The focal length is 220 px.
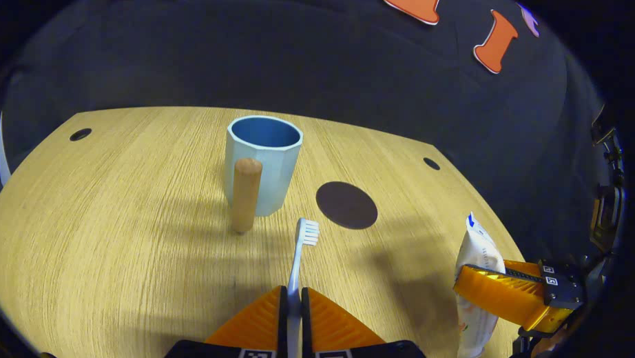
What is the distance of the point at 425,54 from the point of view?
1.376 ft

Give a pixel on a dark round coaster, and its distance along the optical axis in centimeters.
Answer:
(346,205), 31.5 centimeters

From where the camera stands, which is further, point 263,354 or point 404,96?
point 404,96

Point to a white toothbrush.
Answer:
(299, 249)

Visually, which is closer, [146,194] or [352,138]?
[146,194]

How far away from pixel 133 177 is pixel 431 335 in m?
0.472

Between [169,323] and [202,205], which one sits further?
[202,205]

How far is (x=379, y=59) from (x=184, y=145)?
455 mm

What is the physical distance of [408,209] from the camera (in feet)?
1.153

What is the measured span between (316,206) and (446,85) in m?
0.532

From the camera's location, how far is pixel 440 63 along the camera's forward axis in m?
0.447

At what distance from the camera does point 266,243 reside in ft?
0.743

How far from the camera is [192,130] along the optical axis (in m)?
0.368

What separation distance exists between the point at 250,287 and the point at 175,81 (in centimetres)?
47.4

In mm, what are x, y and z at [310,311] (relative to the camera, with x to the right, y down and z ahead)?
(-2, 86, 106)

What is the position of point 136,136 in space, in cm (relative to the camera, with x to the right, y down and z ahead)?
(-34.5, -10.4, 31.3)

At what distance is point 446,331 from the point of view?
0.180 metres

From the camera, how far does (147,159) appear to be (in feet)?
0.915

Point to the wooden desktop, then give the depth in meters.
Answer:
(115, 234), 0.166 meters

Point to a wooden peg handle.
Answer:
(246, 194)

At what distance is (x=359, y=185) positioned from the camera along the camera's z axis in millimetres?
366

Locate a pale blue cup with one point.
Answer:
(264, 163)
